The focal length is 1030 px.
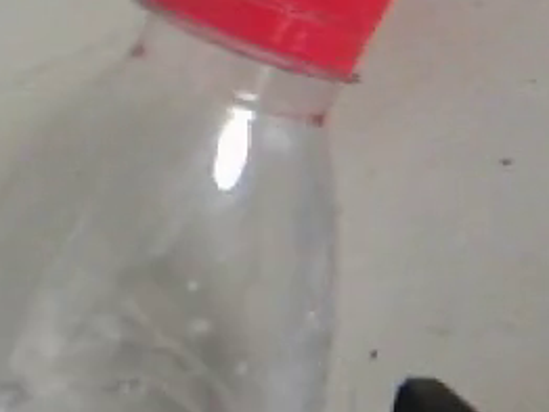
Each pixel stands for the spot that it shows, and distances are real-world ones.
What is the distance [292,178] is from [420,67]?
0.091 ft

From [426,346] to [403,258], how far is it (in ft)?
0.046

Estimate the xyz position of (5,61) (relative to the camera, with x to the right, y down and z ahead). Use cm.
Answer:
(-5.3, -2.9, 19.9)

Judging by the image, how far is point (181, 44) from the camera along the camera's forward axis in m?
0.181

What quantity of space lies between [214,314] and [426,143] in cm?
4.5

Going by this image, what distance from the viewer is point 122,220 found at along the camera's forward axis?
7.19 inches

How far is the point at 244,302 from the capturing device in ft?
0.574

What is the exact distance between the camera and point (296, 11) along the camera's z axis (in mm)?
158

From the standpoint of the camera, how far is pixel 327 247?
0.562 ft

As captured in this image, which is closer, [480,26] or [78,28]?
[480,26]

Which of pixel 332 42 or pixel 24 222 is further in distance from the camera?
pixel 24 222

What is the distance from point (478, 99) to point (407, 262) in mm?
27

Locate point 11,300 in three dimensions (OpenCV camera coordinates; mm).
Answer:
(-51, 18, 196)

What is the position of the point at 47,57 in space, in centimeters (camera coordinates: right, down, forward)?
(-4.4, -2.9, 19.5)

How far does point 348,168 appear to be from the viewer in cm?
16.9

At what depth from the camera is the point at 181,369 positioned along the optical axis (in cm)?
17.5

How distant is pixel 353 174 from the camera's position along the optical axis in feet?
0.554

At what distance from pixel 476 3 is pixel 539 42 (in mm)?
11

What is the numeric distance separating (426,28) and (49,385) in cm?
9.0

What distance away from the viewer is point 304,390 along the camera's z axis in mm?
174
